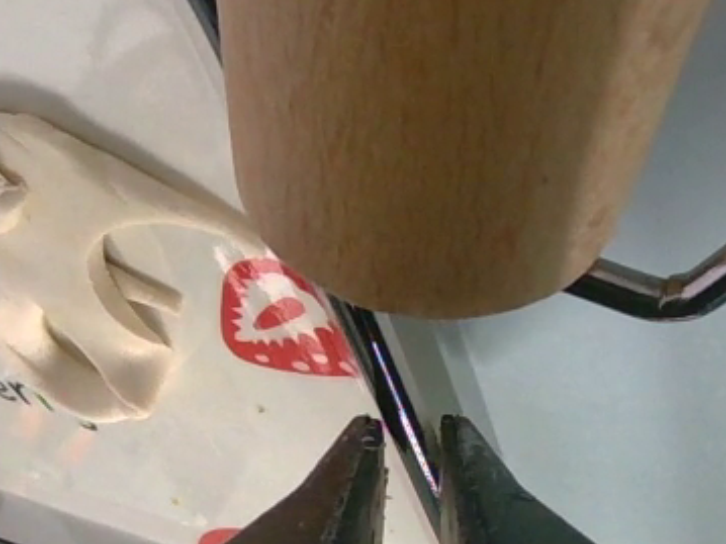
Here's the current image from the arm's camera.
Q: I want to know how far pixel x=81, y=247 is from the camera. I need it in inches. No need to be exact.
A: About 6 inches.
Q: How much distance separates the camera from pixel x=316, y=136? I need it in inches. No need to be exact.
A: About 3 inches.
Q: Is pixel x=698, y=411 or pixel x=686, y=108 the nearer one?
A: Pixel x=686, y=108.
